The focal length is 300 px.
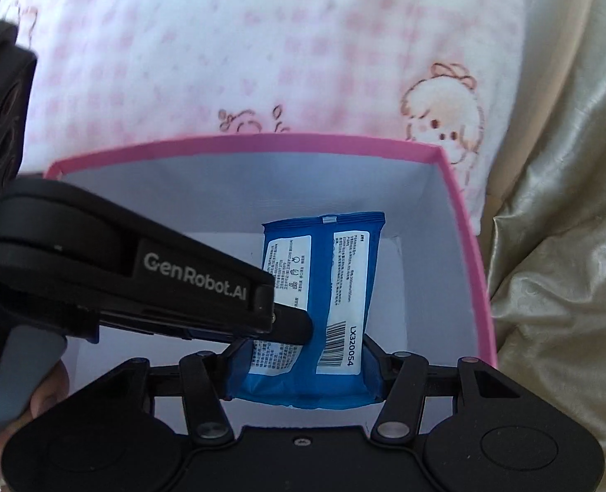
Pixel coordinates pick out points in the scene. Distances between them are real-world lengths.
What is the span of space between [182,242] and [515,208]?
476 mm

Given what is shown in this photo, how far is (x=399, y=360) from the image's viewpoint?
9.1 centimetres

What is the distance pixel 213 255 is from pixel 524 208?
0.469 m

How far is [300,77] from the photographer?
22.8cm

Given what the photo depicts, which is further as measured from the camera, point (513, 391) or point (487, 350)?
point (487, 350)

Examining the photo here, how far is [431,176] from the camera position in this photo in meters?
0.183

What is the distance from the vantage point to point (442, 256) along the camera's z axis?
167 mm

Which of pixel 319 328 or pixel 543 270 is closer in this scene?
pixel 319 328

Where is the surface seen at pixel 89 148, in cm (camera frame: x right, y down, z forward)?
(-21.1, -10.3, 24.1)

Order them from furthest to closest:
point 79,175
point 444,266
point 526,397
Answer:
point 79,175
point 444,266
point 526,397

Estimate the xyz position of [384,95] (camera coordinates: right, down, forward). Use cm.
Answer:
(6.8, -12.8, 23.0)

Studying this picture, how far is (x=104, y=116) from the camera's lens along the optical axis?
0.229 metres

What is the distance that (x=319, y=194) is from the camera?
0.214 meters

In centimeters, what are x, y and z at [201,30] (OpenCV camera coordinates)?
(-8.7, -19.1, 20.9)

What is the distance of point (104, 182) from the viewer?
0.201 metres

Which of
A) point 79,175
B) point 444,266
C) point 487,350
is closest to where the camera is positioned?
point 487,350

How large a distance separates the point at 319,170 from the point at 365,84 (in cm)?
10.1

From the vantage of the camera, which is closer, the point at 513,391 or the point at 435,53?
the point at 513,391

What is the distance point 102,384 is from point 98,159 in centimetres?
18.0

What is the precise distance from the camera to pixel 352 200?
21.7 cm

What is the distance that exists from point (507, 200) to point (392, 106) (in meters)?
0.291

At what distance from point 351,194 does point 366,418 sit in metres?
0.158

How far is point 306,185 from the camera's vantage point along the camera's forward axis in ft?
0.681
